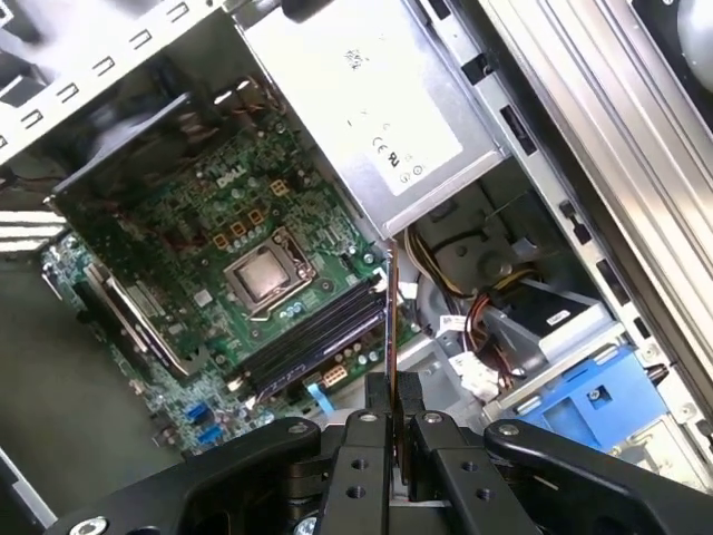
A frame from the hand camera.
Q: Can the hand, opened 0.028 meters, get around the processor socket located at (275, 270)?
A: Nope
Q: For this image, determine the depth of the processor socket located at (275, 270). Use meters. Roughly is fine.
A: Roughly 0.38 meters.
